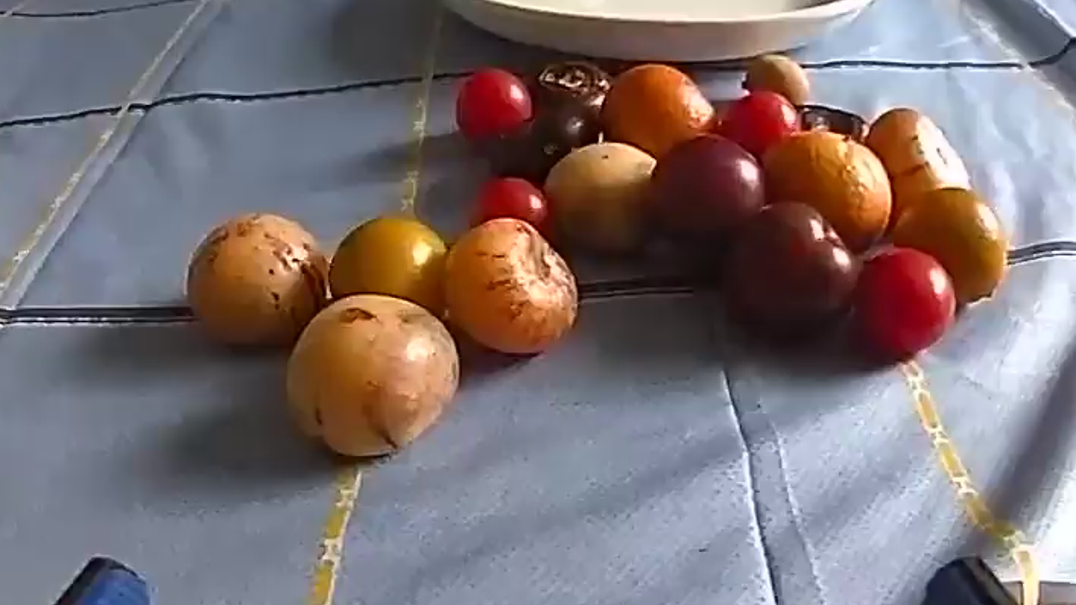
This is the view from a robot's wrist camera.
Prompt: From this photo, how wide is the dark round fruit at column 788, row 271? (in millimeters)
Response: Approx. 38 mm.

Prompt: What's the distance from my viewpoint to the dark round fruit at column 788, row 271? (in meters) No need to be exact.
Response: Approx. 0.26 m.

